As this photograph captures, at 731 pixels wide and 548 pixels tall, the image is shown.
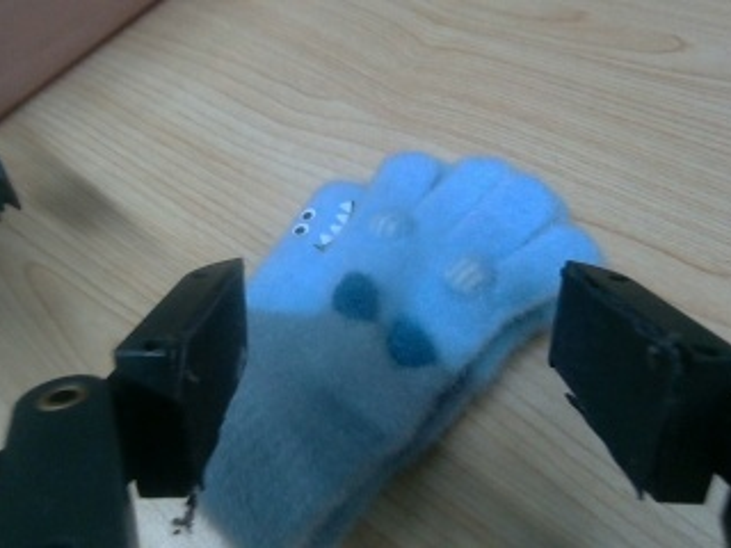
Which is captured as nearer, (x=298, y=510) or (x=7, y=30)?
(x=298, y=510)

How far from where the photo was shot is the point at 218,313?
82 millimetres

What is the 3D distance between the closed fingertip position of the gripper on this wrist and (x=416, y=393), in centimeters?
2.7

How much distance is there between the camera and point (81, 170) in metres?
0.211

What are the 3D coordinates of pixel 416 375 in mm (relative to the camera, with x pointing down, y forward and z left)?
(26, 127, -13)

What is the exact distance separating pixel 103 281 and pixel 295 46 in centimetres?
13.8

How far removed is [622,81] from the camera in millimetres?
194

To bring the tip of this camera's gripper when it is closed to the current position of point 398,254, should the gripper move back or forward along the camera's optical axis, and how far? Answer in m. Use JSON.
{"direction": "forward", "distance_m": 0.038}

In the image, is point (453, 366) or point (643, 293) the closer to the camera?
point (643, 293)

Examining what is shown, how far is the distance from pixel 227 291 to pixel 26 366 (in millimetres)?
126

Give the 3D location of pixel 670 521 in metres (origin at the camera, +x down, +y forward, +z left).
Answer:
(0.059, 0.120, -0.073)

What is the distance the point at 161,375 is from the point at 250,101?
0.179m

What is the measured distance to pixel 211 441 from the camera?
79 millimetres

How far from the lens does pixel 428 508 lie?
0.427 feet

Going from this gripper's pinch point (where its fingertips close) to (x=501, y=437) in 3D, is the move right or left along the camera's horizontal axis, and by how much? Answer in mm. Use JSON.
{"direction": "right", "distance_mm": 31}

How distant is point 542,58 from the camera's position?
0.207m

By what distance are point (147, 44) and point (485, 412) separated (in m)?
0.241

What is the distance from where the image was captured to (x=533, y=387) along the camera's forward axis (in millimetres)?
142

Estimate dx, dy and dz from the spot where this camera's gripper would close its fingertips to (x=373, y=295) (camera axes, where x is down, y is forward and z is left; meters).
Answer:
(0.000, 0.027, 0.003)

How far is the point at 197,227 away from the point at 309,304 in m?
0.073

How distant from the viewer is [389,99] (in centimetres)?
20.7

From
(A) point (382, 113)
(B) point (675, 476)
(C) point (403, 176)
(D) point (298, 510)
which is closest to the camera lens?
(B) point (675, 476)

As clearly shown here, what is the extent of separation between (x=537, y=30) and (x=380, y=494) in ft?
0.646

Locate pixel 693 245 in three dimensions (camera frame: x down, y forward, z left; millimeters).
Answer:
(-9, 156, -102)

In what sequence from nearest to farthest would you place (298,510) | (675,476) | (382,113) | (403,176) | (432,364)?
1. (675,476)
2. (298,510)
3. (432,364)
4. (403,176)
5. (382,113)

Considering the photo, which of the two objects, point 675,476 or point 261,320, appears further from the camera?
point 261,320

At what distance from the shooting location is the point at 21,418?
60 mm
